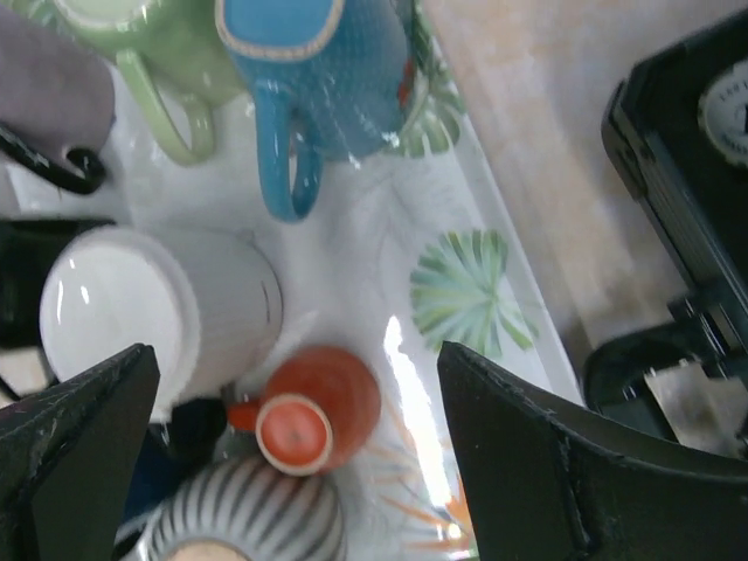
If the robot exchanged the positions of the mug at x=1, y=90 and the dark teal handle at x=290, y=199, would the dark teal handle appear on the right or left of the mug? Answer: Left
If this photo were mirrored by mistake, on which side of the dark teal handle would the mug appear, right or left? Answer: Right
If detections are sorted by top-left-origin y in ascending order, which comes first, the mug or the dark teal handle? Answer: The mug
